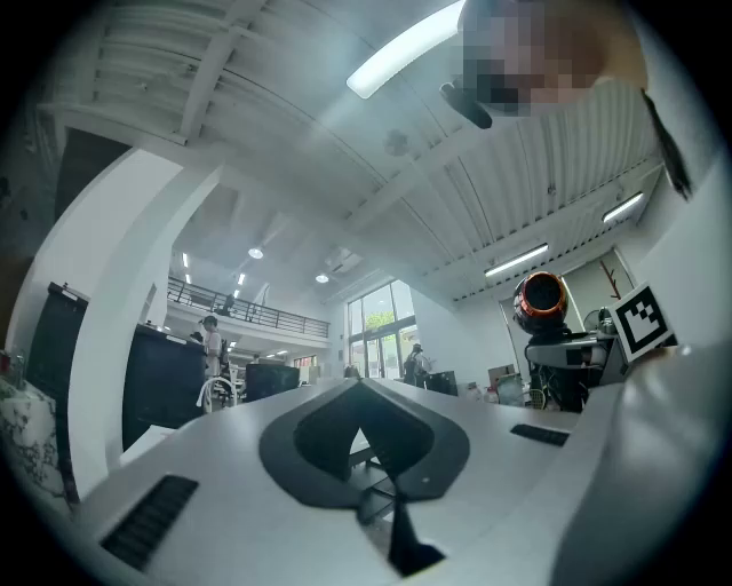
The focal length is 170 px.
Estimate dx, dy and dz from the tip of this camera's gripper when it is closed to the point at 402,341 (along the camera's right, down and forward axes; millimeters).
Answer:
(1262, 1627, 5663)

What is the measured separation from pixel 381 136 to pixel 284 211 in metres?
1.137

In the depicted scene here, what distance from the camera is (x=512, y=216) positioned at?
76.69 inches

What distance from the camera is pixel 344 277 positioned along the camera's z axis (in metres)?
7.394

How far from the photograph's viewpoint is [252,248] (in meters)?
5.273

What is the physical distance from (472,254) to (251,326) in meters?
6.927

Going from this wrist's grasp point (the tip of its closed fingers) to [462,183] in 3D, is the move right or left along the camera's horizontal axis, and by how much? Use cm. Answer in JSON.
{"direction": "right", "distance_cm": 107.3}

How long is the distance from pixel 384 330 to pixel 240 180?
6043 mm

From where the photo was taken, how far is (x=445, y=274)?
9.889 feet

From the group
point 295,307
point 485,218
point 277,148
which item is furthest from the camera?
point 295,307

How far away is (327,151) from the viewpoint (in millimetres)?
1272

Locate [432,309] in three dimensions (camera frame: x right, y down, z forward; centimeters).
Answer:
(203.3, 49.3, 497.1)

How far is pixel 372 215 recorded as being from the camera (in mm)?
1751

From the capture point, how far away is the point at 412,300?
18.331 ft

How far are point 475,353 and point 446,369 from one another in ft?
2.844

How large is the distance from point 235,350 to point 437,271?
837.3 cm

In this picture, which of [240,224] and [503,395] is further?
[240,224]

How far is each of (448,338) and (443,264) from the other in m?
2.431

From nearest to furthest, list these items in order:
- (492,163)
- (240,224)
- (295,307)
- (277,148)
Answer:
(277,148) < (492,163) < (240,224) < (295,307)

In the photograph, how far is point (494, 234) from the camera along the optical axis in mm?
2274

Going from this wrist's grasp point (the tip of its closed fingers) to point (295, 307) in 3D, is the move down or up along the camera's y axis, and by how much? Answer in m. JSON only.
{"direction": "down", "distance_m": 0.579}

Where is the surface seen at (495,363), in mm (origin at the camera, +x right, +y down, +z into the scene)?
(3148, 1697, 3411)

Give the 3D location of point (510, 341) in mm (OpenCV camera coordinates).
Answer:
(3479, 1161, 3330)

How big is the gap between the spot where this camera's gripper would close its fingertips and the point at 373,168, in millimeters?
1845

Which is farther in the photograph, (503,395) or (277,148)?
(503,395)

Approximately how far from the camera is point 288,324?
6766 mm

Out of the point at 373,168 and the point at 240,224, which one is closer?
the point at 373,168
